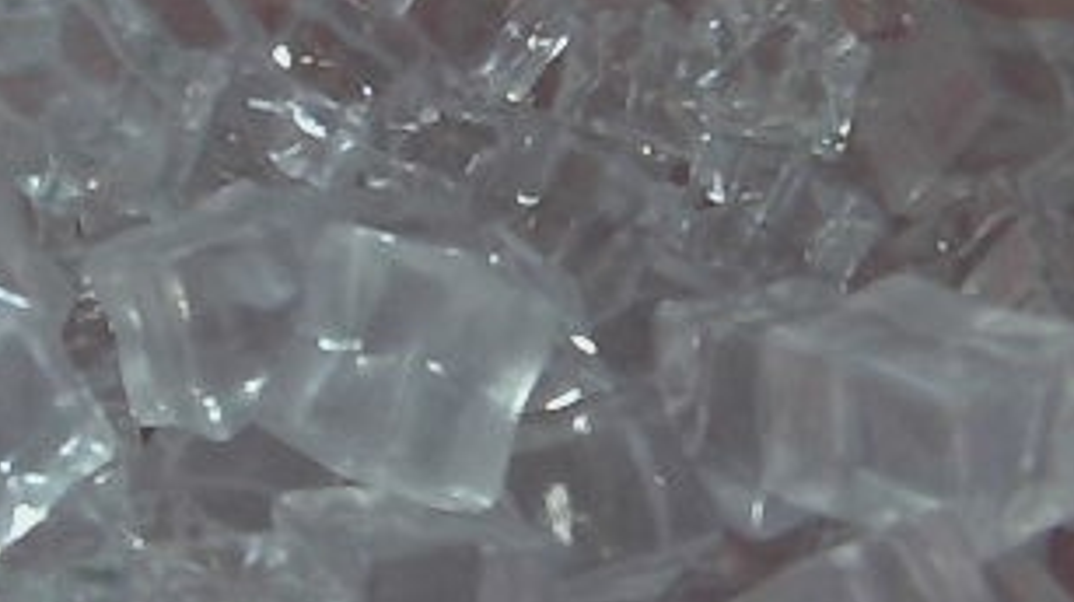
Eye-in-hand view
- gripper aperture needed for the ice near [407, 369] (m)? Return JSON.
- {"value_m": 0.025}
